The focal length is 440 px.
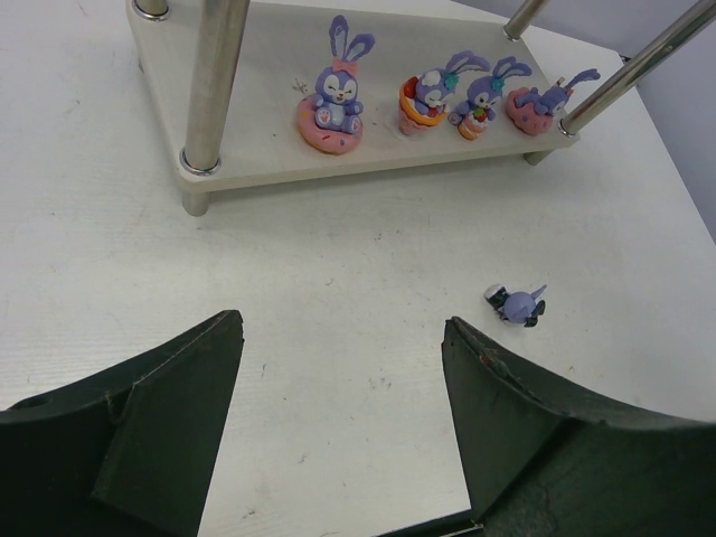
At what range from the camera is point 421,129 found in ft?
1.341

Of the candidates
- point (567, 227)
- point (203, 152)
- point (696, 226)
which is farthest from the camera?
point (696, 226)

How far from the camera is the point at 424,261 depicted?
0.467 m

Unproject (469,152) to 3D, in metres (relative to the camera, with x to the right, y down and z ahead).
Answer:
(0.121, -0.129, 0.468)

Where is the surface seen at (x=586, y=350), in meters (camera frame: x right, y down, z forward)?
(0.270, 0.090, 0.509)

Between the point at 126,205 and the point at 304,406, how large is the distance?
0.225 metres

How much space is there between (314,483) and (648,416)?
317mm

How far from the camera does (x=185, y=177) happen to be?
327 mm

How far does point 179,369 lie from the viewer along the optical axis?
0.097m

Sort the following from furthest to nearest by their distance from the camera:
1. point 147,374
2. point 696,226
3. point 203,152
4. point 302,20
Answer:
point 696,226 → point 302,20 → point 203,152 → point 147,374

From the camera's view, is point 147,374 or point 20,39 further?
point 20,39

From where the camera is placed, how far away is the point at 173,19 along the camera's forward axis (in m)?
0.380

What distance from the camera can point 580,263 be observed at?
56.5 cm

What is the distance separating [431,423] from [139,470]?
0.352 m

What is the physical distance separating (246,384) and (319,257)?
0.135m

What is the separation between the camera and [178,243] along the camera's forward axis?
373 mm

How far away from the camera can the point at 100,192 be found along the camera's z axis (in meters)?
0.364

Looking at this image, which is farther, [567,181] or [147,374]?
[567,181]

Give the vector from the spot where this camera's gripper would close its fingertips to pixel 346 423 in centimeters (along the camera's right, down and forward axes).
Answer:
(-0.3, 10.9, 22.0)

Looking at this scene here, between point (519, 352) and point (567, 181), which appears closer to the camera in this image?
point (519, 352)

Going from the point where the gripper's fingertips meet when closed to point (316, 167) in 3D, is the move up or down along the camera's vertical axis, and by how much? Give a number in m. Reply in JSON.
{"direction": "up", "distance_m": 0.108}

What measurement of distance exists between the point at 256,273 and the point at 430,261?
0.610 ft

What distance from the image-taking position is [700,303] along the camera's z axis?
63.7cm

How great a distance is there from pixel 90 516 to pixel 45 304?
0.310 meters

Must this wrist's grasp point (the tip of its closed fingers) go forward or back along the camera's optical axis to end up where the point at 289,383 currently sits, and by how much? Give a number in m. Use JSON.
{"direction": "forward", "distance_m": 0.214}

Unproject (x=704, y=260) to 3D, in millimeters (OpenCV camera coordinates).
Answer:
(553, -21, 689)

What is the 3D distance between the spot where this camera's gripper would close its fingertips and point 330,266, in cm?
27.4
